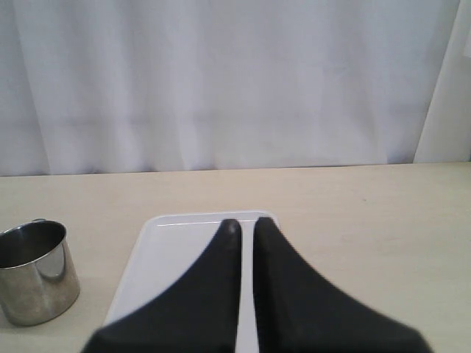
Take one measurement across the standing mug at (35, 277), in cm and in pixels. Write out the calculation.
Physical size ≈ 11.3 cm
Edges: (22, 224), (46, 321)
Size in the image = √((46 − 22)² + (321 − 224)²) = 100 px
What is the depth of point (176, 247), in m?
0.503
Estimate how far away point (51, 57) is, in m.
0.644
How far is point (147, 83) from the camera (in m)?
0.663
